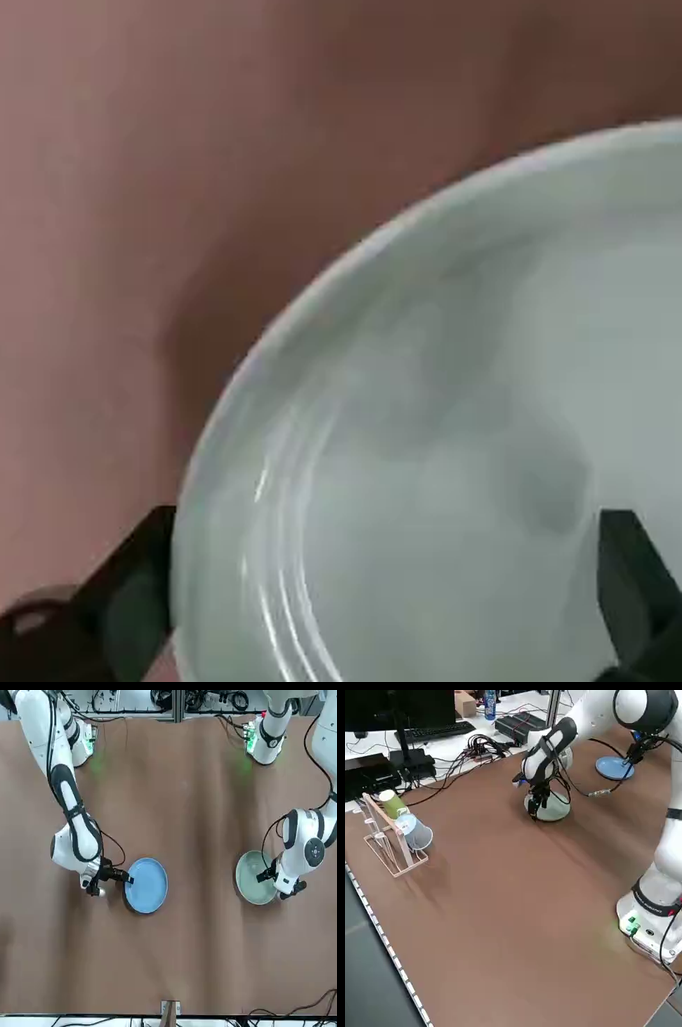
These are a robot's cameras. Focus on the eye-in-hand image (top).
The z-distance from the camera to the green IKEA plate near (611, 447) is 14.7 cm.
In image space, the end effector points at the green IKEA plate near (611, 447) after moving up.
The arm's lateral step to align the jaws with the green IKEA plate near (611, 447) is 4.6 cm right.
